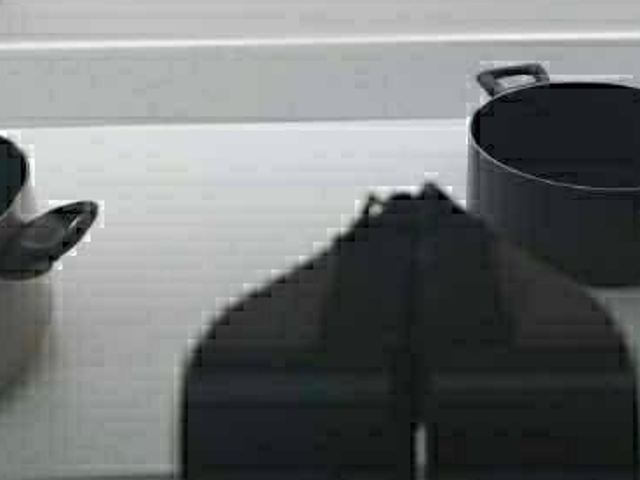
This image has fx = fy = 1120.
1. the depth at the spot at pixel x=20, y=247? Round it. Tell me briefly.
The spot at pixel x=20, y=247 sits about 74 cm away.
2. What's the distance to the spot at pixel x=89, y=32 from the camera position? Round it. Tell me briefly.
114 cm, roughly.
3. I want to know how far the spot at pixel x=593, y=152 is from the camera. Round it. Tell me briefly.
Depth: 99 cm.
4. Quick one: depth of the spot at pixel x=211, y=126? Round it. Tell me briefly.
Roughly 118 cm from the viewpoint.
5. Estimate the true distance between the spot at pixel x=20, y=247 and the spot at pixel x=294, y=49. Round it. Tell me briefly.
Around 46 cm, point to point.
